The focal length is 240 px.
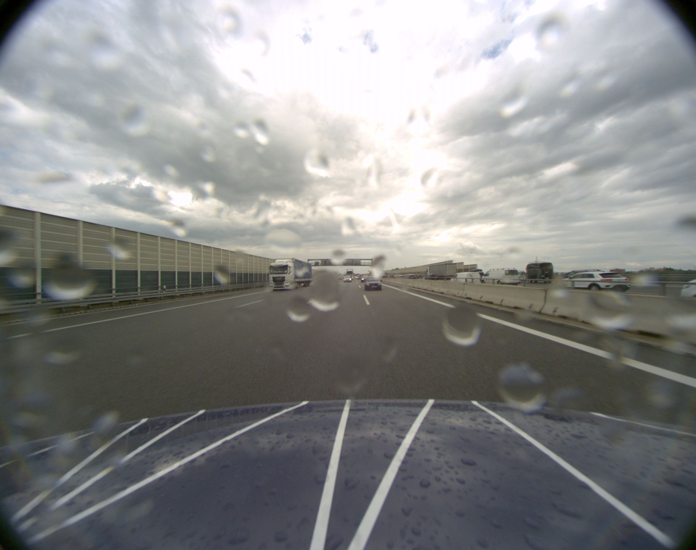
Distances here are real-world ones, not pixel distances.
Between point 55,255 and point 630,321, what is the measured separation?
80.5 ft

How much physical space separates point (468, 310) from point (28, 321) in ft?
67.0

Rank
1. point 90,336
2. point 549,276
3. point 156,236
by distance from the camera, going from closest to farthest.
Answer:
point 90,336 → point 156,236 → point 549,276

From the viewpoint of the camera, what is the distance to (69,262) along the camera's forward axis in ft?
47.8

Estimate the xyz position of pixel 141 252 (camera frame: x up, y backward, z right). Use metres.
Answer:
(2.06, -19.52, -16.59)

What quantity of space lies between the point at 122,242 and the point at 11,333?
35.9ft

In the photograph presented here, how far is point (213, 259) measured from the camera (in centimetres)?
2917

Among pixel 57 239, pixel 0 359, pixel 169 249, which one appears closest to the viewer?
pixel 0 359

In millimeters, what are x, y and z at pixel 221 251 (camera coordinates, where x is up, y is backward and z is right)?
(3361, -30999, -16251)

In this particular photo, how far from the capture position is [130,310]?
1501 cm

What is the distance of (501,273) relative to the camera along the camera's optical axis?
2710 cm

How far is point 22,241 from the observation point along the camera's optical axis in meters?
12.5

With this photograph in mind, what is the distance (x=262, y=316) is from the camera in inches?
419

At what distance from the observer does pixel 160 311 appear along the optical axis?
44.9ft

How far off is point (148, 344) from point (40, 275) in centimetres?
1308

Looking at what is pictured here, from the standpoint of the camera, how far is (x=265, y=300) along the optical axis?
18433mm

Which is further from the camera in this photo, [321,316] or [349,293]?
[349,293]

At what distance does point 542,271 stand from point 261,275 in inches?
1673

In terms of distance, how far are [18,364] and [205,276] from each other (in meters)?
24.3

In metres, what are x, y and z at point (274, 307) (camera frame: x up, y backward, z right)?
(-1.66, -13.79, -4.23)

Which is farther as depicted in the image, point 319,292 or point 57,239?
point 319,292

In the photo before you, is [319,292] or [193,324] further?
[319,292]

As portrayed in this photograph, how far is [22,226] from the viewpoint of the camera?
1253cm
